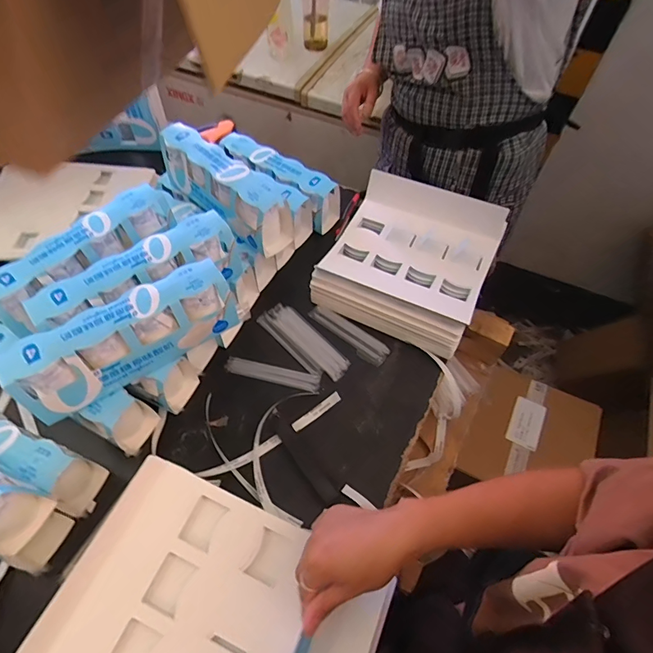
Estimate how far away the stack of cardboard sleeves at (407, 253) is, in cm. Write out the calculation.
Edge pixels: (322, 259), (471, 320)
Real size ≈ 29.8 cm
Size in pixels = √((471 - 322)² + (320 - 259)²) = 161 px
Focal length ≈ 410 px
Depth = focal length × real size / size in pixels = 410 × 29.8 / 161 = 75.9 cm
